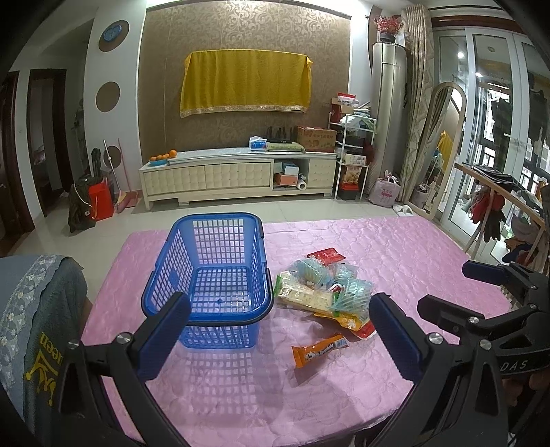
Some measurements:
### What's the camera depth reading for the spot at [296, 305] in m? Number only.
0.32

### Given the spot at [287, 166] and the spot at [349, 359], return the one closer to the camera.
spot at [349, 359]

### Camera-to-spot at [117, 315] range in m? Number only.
0.25

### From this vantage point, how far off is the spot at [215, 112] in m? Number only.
1.37

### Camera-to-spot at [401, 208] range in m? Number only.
1.57

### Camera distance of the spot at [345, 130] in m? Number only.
1.39

